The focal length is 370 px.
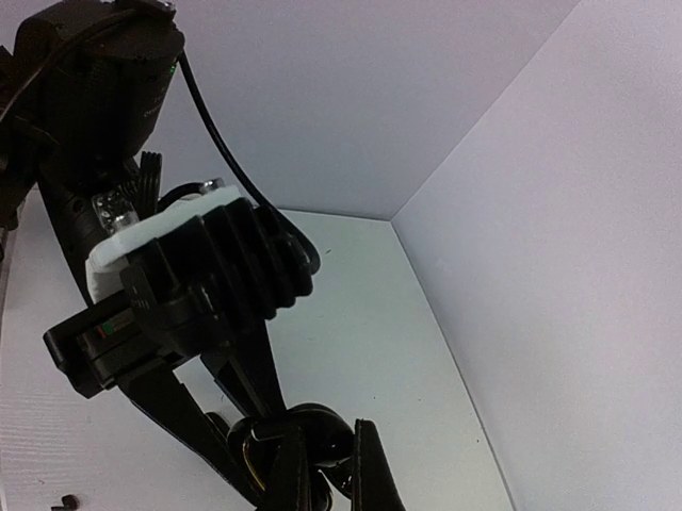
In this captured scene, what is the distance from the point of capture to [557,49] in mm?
471

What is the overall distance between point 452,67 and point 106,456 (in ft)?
2.280

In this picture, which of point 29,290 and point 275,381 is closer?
point 275,381

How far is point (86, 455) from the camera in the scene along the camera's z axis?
0.285m

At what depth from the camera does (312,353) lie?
1.675 feet

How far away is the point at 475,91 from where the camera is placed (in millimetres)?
559

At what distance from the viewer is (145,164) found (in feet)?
0.532

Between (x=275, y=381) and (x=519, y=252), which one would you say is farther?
(x=519, y=252)

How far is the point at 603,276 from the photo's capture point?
1.439ft

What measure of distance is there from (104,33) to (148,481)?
0.397 m

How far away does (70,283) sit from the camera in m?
0.383

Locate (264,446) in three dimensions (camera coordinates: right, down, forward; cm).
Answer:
(-2.7, 7.5, 12.9)

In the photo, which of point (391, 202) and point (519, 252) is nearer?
point (519, 252)

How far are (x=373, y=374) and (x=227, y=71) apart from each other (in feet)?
1.554

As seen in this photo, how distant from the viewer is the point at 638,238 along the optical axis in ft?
1.284

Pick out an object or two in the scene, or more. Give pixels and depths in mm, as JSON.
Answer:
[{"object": "case", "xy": [250, 456], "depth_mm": 125}]

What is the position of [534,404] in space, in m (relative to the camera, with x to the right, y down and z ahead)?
(0.338, 0.249, 0.520)

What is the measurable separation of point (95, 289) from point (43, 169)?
0.095m
